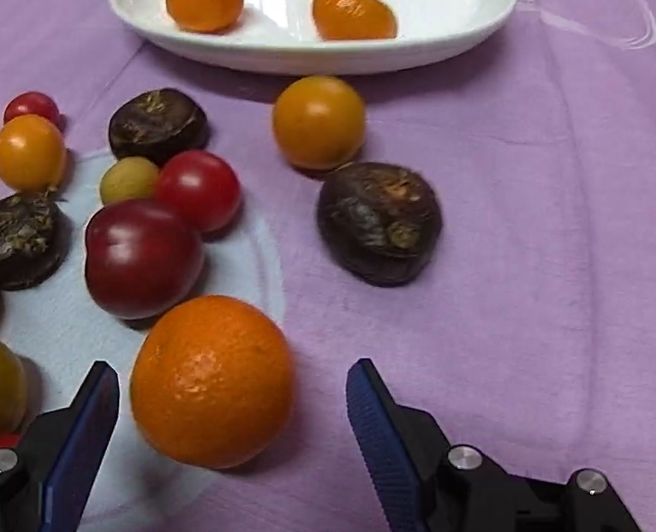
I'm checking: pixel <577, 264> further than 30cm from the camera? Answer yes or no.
no
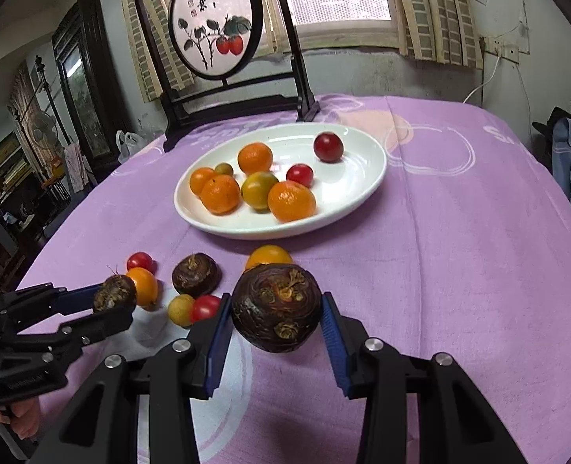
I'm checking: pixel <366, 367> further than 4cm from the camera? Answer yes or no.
yes
